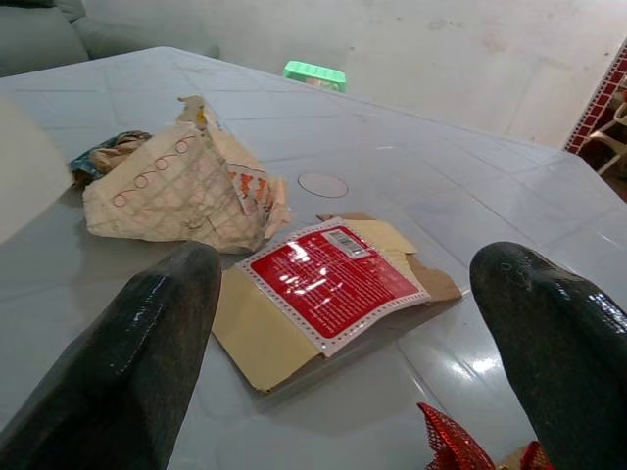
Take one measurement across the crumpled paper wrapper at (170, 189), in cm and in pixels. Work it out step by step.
Physical span ≈ 7.8 cm
Edges: (135, 151), (228, 252)
Span in the image = √((228 − 135)² + (252 − 151)²) = 137 px
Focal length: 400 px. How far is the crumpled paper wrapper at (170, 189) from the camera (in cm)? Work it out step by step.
Depth = focal length × physical span ÷ span in the image = 400 × 7.8 ÷ 137 = 22.8 cm
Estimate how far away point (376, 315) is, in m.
0.208
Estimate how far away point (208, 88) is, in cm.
57.5
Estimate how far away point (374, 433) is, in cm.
16.9
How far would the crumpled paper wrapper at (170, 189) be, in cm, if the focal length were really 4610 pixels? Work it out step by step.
Depth = focal length × physical span ÷ span in the image = 4610 × 7.8 ÷ 137 = 262.5 cm
